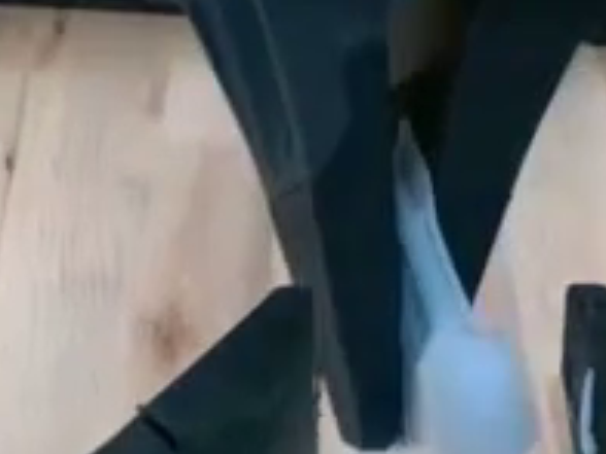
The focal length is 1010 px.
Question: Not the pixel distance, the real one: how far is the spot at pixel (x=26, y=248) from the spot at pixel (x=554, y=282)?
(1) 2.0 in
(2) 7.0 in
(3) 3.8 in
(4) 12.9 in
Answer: (2) 7.0 in

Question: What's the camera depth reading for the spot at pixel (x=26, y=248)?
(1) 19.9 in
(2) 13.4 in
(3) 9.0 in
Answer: (2) 13.4 in

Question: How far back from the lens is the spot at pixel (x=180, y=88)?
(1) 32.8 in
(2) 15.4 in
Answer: (2) 15.4 in

